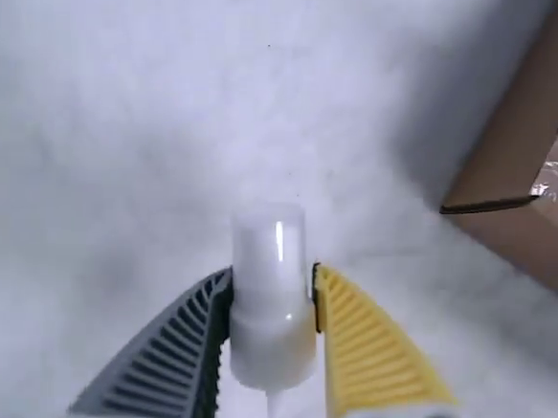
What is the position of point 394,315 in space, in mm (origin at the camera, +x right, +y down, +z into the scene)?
(47, 44, 176)

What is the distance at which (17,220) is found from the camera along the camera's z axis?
0.510ft

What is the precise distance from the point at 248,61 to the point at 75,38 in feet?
0.217

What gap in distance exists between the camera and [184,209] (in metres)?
0.166

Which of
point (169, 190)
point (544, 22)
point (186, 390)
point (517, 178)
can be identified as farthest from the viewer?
point (544, 22)

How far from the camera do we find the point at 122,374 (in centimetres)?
8.8

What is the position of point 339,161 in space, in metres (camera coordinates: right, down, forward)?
(0.025, -0.020, 0.180)

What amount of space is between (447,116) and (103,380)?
0.557ft

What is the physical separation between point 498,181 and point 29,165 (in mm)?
168

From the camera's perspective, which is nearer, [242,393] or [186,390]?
[186,390]

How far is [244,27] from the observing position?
0.590ft

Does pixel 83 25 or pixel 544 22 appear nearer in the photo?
pixel 83 25

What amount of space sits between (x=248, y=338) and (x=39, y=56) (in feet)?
0.433

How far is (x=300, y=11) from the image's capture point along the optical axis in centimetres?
18.5

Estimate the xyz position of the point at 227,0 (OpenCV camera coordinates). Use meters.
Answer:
(-0.021, -0.086, 0.180)

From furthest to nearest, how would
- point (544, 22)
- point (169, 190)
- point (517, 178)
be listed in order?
1. point (544, 22)
2. point (169, 190)
3. point (517, 178)

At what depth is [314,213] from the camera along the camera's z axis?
175mm

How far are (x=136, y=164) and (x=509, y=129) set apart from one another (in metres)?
0.146

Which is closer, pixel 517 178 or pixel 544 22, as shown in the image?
pixel 517 178

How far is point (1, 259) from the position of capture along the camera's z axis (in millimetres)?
153

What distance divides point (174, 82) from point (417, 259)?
0.402 ft

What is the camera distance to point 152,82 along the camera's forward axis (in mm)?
170

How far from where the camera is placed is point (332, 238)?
0.175 meters
